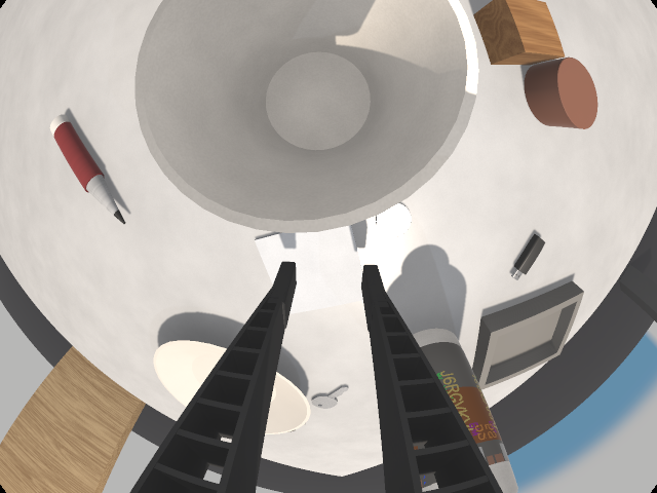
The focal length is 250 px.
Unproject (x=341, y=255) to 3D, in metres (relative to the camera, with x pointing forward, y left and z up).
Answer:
(0.146, -0.007, -0.005)

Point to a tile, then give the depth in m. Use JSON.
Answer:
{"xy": [316, 266], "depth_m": 0.150}

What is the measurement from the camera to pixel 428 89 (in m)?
0.06

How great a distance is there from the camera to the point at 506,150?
0.385 feet

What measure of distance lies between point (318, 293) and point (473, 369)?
16.9 cm

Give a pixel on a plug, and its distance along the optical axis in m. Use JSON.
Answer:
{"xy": [528, 256], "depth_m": 0.137}

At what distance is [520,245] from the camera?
142mm

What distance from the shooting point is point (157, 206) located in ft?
0.46

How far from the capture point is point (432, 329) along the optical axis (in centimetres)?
17.1

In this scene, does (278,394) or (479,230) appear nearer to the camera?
(479,230)

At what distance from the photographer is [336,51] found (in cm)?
9.7

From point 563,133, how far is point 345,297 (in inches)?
7.59

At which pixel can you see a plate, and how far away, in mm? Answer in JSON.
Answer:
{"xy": [196, 364], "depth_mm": 197}

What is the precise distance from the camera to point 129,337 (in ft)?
0.65

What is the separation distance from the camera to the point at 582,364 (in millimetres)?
1281

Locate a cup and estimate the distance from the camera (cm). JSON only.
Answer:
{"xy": [302, 98], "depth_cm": 11.0}

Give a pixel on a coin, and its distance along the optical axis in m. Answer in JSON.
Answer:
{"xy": [394, 221], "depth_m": 0.137}

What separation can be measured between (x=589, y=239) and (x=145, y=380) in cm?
51.1

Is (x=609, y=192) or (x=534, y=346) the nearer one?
(x=609, y=192)

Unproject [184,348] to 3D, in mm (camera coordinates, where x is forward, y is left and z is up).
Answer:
(173, 119, -84)

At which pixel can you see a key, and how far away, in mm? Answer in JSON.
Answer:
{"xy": [329, 399], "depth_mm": 208}

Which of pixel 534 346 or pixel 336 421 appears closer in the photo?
pixel 534 346

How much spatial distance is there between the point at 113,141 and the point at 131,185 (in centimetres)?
3.7
